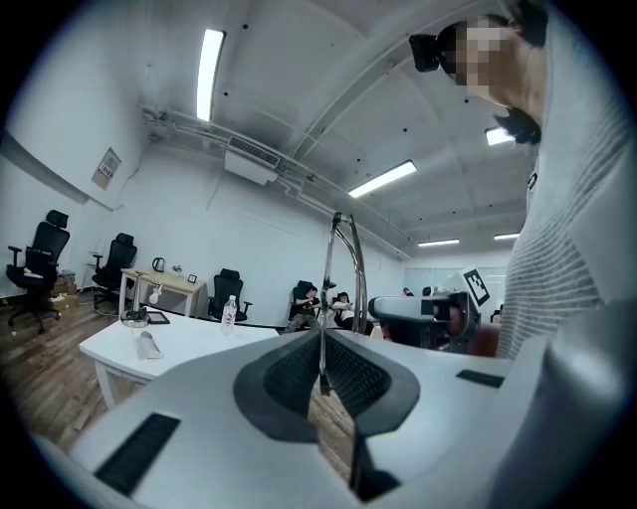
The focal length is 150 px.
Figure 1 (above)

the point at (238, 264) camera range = 9 feet
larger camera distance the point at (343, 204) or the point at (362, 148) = the point at (343, 204)
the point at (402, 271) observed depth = 19 feet
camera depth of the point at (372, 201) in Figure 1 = 13 feet
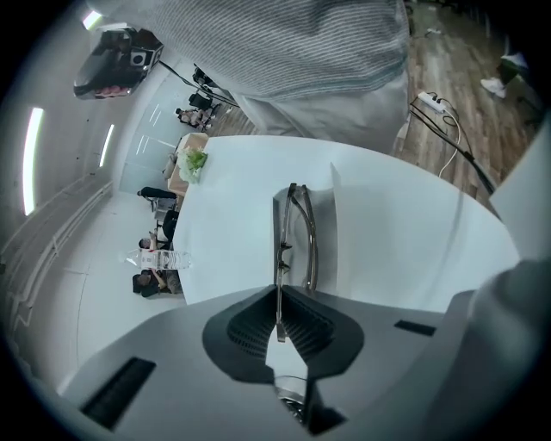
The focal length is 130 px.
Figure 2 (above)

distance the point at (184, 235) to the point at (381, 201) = 2 feet
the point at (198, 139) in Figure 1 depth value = 7 feet
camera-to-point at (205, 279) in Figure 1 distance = 8 feet
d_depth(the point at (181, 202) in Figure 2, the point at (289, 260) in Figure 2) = 12 feet
